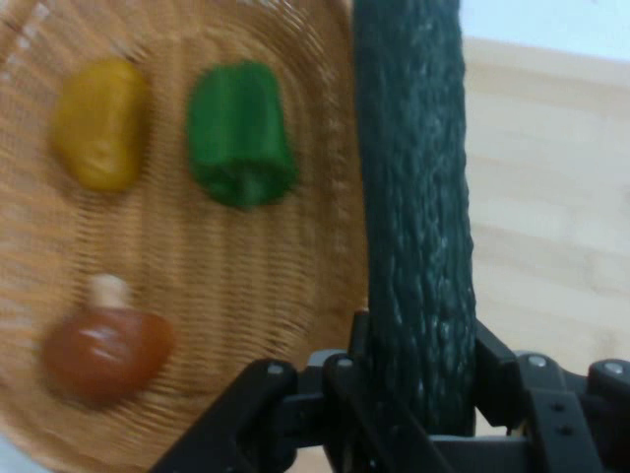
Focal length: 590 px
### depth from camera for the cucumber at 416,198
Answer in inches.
5.6

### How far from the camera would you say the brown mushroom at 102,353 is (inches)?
13.5

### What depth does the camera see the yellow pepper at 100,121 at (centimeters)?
37.7

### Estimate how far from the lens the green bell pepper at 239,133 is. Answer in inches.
13.9

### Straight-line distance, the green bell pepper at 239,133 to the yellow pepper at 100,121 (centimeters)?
9.4

